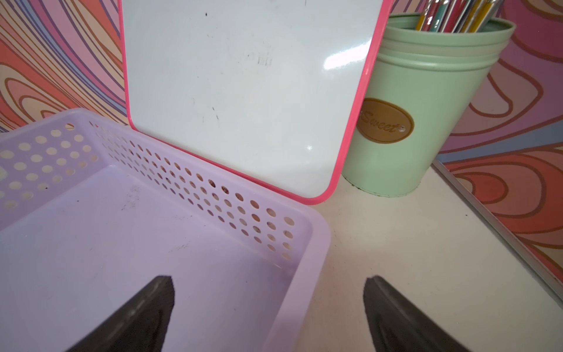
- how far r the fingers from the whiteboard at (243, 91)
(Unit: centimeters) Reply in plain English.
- The Euclidean distance from the gripper fingertips to the whiteboard at (243, 91) is 15.2 centimeters.
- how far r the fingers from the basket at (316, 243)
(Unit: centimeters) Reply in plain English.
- The Euclidean distance from the gripper fingertips to the basket at (316, 243) is 3.8 centimeters.
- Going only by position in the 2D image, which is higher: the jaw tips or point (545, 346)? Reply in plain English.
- In the 2D image, the jaw tips appear higher than point (545, 346).
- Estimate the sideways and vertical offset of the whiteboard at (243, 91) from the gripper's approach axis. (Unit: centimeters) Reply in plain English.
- The sideways and vertical offset from the gripper's axis to the whiteboard at (243, 91) is 2.8 centimeters left and 7.1 centimeters up.
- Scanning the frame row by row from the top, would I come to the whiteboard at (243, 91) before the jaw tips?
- Yes.
